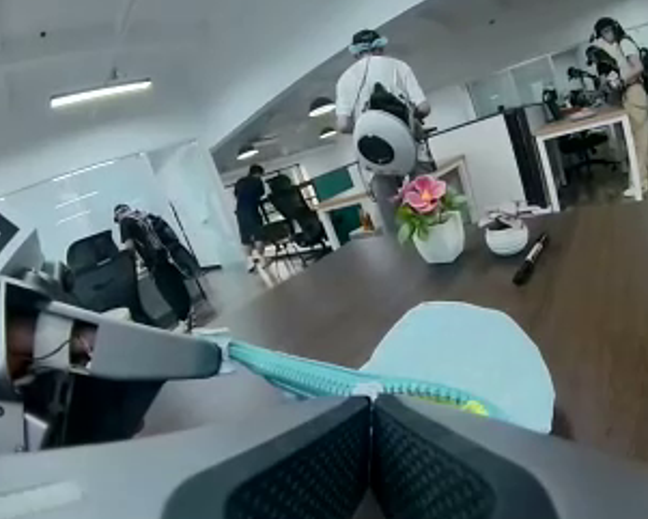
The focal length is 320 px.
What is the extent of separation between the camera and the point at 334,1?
2.58 metres

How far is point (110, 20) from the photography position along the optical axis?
2809mm

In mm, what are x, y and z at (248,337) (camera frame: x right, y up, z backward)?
(-125, -127, -533)

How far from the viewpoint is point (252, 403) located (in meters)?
0.34

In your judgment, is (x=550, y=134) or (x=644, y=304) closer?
(x=644, y=304)

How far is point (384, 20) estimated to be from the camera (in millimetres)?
2377

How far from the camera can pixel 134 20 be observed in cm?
298.0

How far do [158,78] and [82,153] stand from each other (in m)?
1.56

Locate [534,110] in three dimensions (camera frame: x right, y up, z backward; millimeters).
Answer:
(1820, 1302, -2302)

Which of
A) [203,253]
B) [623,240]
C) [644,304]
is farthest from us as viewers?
[203,253]

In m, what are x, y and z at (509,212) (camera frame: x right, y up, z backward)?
(0.245, 0.062, -0.385)

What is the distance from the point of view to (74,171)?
3989 mm

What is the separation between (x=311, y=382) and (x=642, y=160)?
116.74 inches

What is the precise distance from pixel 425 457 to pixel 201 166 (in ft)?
17.84

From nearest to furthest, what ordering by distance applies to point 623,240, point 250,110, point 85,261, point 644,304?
point 644,304
point 623,240
point 85,261
point 250,110

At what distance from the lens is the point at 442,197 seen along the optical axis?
44.0 centimetres

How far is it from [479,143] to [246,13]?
3177mm

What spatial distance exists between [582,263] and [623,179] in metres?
3.23

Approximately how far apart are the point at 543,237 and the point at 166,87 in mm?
5577

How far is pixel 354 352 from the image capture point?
0.37 metres

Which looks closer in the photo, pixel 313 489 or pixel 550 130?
pixel 313 489

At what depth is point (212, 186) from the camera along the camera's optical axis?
4.96 metres

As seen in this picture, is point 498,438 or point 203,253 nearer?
point 498,438
